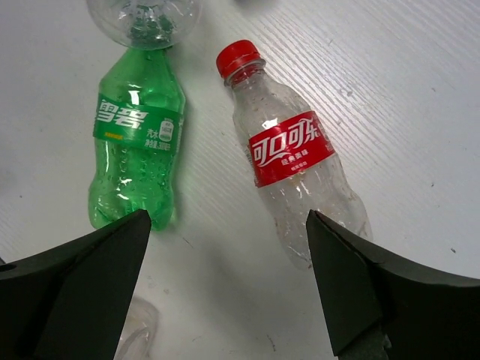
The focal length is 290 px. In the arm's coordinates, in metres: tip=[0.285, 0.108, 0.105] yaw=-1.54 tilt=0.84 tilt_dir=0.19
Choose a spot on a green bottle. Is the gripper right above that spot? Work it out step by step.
Green bottle: pixel (139, 119)
Where the gripper would land: (252, 197)
Error right in the picture: about -0.068 m
Error up in the picture: about 0.055 m
Picture right, in the arm's axes = (cos(yaw), sin(yaw)) = (cos(-1.54), sin(-1.54)) = (0.031, -1.000)
Picture up, in the arm's axes = (-sin(yaw), cos(yaw)) = (1.000, 0.031)
Move = error right * picture right + error up * picture up = -0.068 * (0.031, -1.000) + 0.055 * (1.000, 0.031) = (0.053, 0.070) m
New position = tip + move = (0.285, 0.108) + (0.053, 0.070) = (0.338, 0.178) m
Distance to move = sqrt(0.053^2 + 0.070^2) = 0.088 m
Lined up (within 0.02 m)? 0.088 >= 0.02, so no
